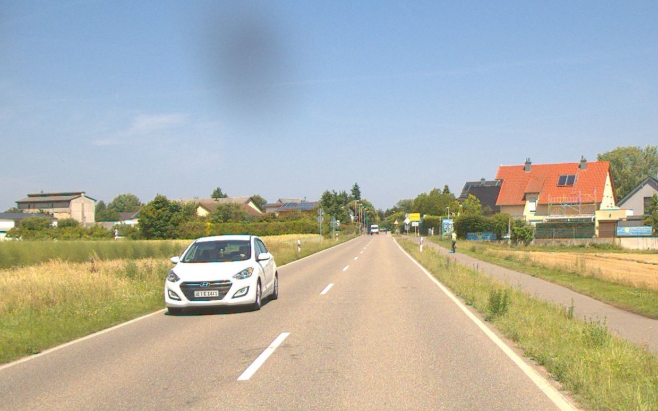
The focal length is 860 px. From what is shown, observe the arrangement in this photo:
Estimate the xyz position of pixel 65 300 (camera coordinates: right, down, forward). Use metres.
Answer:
(-5.43, 1.88, 18.23)

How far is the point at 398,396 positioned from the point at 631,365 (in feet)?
9.35

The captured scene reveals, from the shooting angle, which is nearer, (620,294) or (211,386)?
(211,386)

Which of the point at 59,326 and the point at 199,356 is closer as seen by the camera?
the point at 199,356

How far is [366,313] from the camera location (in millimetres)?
15576

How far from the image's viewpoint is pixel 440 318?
14.7 m

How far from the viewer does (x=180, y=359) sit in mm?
10452

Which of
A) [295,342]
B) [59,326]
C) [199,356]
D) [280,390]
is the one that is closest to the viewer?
[280,390]

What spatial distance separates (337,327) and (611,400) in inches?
278

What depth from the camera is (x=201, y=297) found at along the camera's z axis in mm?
17163

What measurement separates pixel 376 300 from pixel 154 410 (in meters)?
11.2

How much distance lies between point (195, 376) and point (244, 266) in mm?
8435

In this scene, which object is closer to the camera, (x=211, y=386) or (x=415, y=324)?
(x=211, y=386)

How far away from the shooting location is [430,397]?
789cm

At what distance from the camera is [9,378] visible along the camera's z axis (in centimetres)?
967

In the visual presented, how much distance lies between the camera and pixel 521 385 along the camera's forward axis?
821cm

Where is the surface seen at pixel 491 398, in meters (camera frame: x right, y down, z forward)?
(1.48, 1.68, 7.66)

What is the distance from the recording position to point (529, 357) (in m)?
10.1

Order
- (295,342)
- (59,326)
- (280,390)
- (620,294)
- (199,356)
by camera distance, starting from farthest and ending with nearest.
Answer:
(620,294) → (59,326) → (295,342) → (199,356) → (280,390)

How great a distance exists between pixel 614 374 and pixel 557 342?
2.21m

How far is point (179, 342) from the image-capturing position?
1218cm

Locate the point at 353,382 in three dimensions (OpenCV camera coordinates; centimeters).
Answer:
(25, 168, 850)

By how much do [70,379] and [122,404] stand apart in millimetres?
1841
